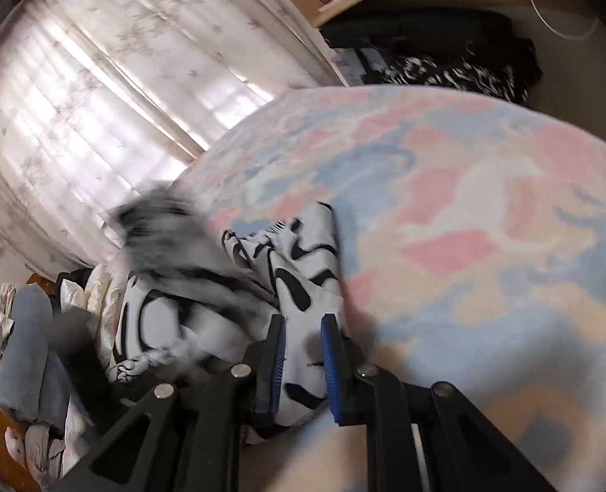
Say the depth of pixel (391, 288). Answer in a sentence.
That's 17.4 cm.
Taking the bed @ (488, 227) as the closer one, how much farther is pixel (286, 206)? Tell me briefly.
Around 19.2 cm, I think.
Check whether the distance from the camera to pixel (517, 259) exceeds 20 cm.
No.
